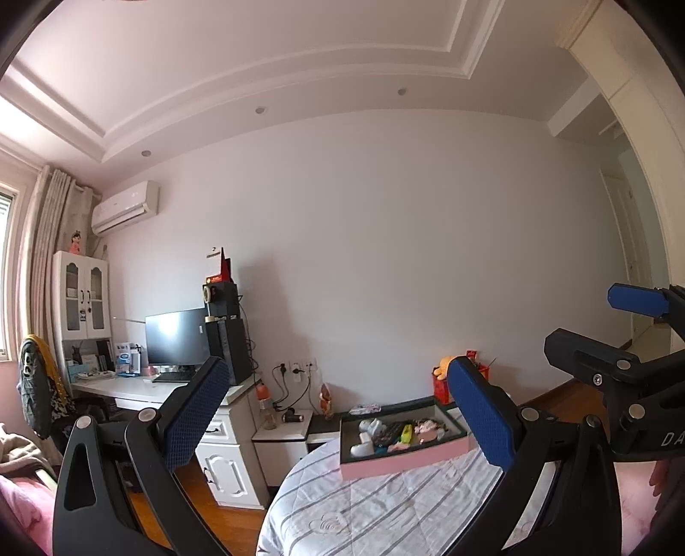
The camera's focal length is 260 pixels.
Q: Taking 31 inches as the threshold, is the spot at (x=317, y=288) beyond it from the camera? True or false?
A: true
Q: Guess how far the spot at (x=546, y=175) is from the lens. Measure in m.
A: It's roughly 1.722 meters from the lens.
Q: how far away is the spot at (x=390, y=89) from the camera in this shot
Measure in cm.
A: I'd say 155.1 centimeters.
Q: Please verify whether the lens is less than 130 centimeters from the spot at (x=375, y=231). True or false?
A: false
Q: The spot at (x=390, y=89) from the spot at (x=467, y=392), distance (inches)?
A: Close to 82.8 inches.
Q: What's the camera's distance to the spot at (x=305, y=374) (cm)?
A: It's about 156.4 centimeters away.
